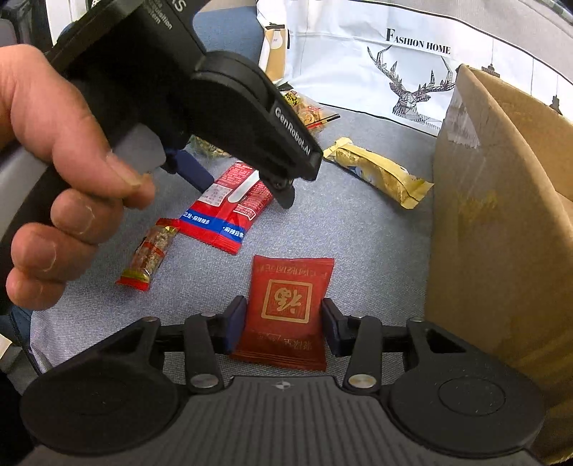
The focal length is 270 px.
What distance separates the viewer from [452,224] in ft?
0.527

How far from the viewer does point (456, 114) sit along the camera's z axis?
20.0 cm

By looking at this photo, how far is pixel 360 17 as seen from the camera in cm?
36.3

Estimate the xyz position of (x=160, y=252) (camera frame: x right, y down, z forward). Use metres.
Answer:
(-0.094, 0.009, 0.189)

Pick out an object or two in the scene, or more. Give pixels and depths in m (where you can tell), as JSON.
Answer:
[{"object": "dark red sachet", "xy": [287, 309], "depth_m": 0.138}, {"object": "small clear-wrapped bar", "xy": [151, 254]}]

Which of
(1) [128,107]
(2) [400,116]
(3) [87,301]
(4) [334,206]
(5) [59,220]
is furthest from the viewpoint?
(2) [400,116]

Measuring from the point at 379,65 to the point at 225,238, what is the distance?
439mm

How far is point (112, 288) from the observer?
17.0 cm

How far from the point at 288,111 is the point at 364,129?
0.846ft

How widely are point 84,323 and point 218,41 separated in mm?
364

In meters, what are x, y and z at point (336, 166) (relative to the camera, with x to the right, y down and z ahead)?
(0.054, -0.078, 0.270)

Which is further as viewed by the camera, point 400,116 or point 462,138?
point 400,116

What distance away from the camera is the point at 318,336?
0.423 feet

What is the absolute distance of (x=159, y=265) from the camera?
18.9cm

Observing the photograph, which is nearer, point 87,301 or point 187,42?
point 187,42

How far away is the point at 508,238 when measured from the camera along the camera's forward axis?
0.081 meters

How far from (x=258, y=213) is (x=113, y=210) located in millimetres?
139

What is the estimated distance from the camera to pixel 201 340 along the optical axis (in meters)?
0.078
